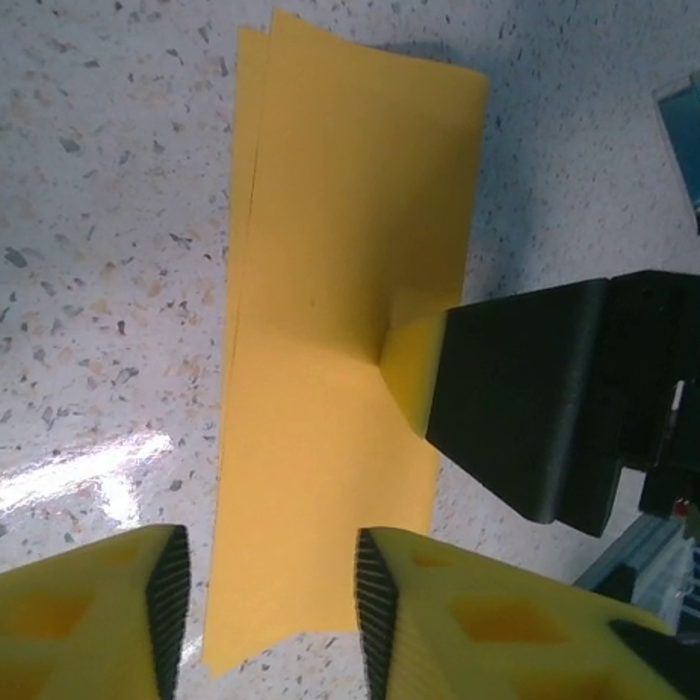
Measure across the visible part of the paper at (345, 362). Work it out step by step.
True size ≈ 20.1 cm
Edges: (329, 629), (364, 48)
Size in the image = √((364 − 329)² + (629 − 48)²) = 582 px
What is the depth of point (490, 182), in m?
0.233
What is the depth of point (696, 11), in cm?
33.8
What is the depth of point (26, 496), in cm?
13.4
